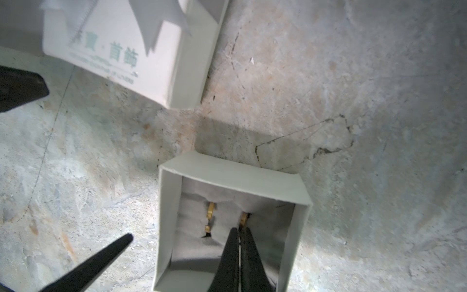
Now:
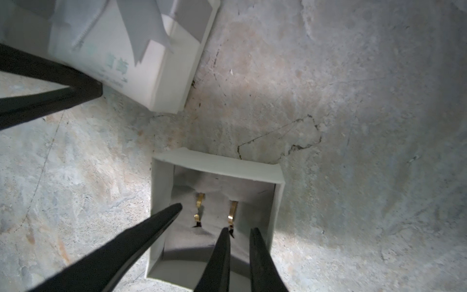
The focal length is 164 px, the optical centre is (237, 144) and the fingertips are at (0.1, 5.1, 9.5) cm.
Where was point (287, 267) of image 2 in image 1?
[303, 275]
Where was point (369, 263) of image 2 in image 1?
[394, 278]
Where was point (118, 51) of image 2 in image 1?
[124, 39]
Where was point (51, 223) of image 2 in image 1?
[54, 216]
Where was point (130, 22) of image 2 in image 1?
[137, 2]
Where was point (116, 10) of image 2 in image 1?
out of view
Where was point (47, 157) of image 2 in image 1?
[47, 147]
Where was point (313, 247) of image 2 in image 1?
[333, 257]
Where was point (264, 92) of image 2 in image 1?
[290, 86]
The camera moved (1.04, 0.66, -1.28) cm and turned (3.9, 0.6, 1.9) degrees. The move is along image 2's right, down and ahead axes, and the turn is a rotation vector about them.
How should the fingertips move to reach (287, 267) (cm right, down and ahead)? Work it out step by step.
Same point in image 1: (303, 275)
Lens distortion: small
Corrected for the turn = (303, 275) rotated by (-3.9, -0.6, -1.9) degrees = (310, 291)
Shift in y = 291 − 267 = 24 px
Pixels from centre = 291 − 144 = 147 px
Depth = (focal length × move down − pixels from centre × move ahead) ÷ shift = (164 × 0.66 − 147 × (-1.28)) ÷ 24 = (108.24 − (-188.16)) ÷ 24 = 296.4 ÷ 24 = 12.3 cm
Right of the camera ≈ 3.7 cm
Down from the camera ≈ 8.6 cm
From the fingertips = (right, down, depth) − fingertips = (3.7, 8.6, 12.3) − (0.1, 5.1, 9.5) = (3.6, 3.5, 2.8) cm
If I closed now, would that point be between the fingertips? no
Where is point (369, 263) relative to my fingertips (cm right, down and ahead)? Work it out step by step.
Same point in image 1: (394, 278)
Lens distortion: small
Corrected for the turn = (394, 278) rotated by (-3.9, -0.6, -1.9) degrees = (405, 290)
Shift in x = 405 − 369 = 36 px
Pixels from centre = 405 − 237 = 168 px
Depth = (focal length × move right − pixels from centre × move ahead) ÷ shift = (164 × 1.04 − 168 × (-1.28)) ÷ 36 = (170.56 − (-215.04)) ÷ 36 = 385.6 ÷ 36 = 10.7 cm
Right of the camera ≈ 8.6 cm
Down from the camera ≈ 7.3 cm
From the fingertips = (right, down, depth) − fingertips = (8.6, 7.3, 10.7) − (0.1, 5.1, 9.5) = (8.5, 2.2, 1.2) cm
If I closed now, would that point be between the fingertips? no
